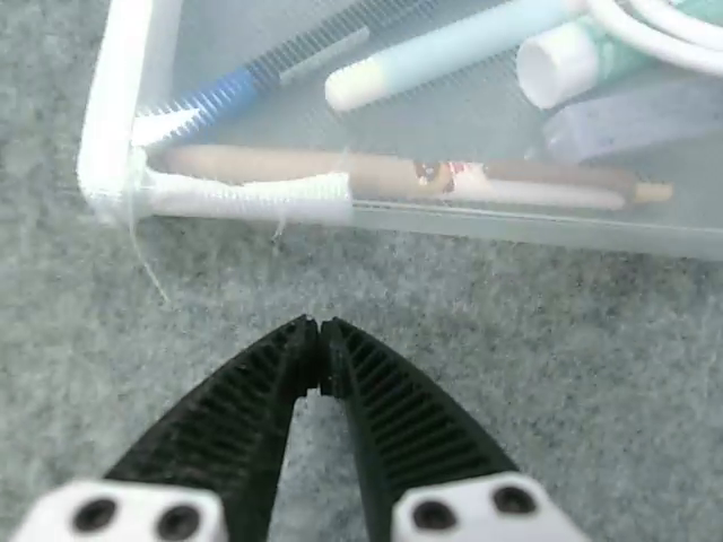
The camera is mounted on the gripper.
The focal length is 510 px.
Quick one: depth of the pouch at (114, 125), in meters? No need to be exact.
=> 0.12
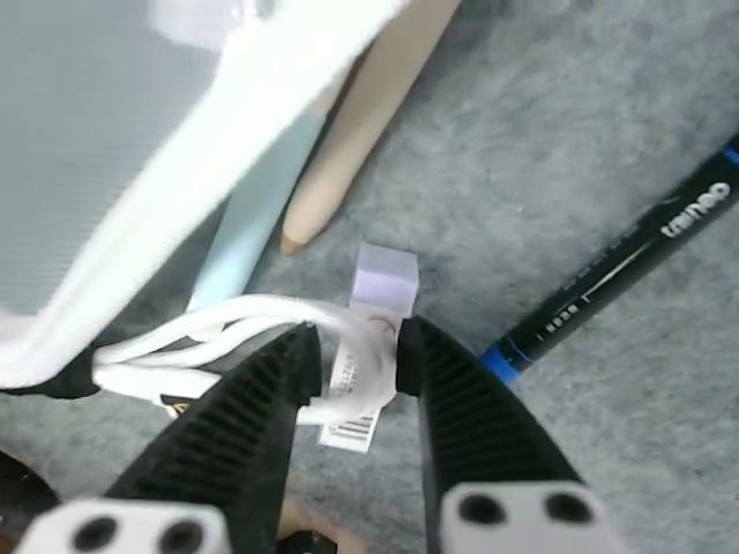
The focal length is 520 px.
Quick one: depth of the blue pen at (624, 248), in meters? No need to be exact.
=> 0.13
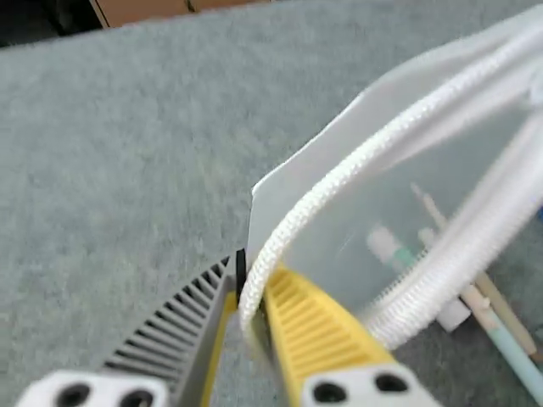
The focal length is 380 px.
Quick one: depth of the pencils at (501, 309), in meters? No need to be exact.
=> 0.26
